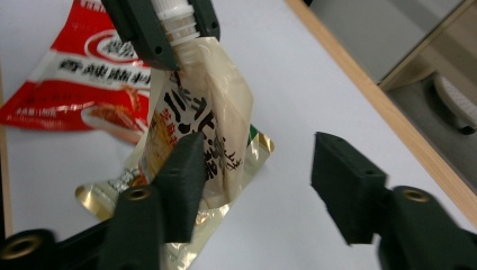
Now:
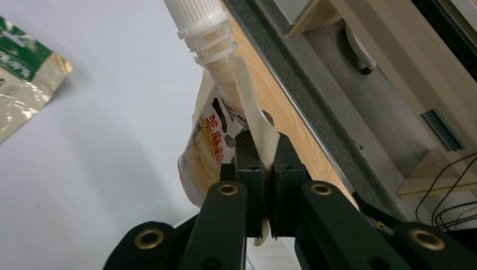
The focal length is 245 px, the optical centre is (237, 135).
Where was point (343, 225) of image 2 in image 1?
on the gripper
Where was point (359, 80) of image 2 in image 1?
[460, 141]
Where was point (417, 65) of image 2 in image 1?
out of view
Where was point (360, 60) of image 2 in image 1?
[457, 117]
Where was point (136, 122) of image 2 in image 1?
hidden
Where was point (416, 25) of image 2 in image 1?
out of view
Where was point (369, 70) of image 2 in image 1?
[472, 129]
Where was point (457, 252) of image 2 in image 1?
on the gripper
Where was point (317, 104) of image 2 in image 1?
hidden
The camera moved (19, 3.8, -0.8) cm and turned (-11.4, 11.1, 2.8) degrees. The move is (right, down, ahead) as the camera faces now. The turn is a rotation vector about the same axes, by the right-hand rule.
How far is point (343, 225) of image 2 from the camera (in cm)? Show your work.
Match in image 1: it moves with the camera, so can't triangulate
Depth by eye ~ 5.7 cm
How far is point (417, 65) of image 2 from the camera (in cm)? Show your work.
Match in image 1: out of view, so can't triangulate
Depth by eye ~ 109.0 cm
